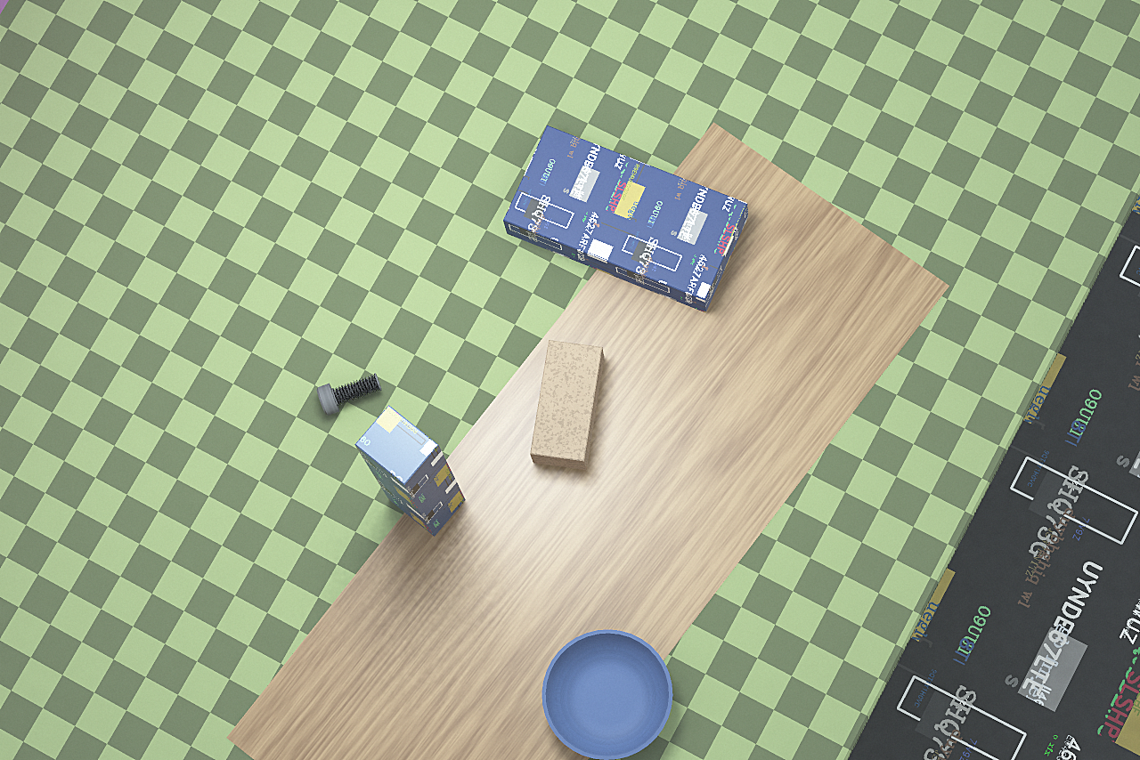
[INFO] camera range to the bowl near [606, 694]: 2.12 metres
[INFO] pixel [95, 536] camera depth: 2.19 metres
[INFO] the bowl near [606, 694] to the box near [567, 405] straight line: 0.23 metres
[INFO] the box near [567, 405] depth value: 2.16 metres
[INFO] line length the bolt near [346, 392] to pixel [582, 141]: 0.28 metres
[INFO] 3D dist pixel [95, 536] to pixel [703, 236]: 0.55 metres
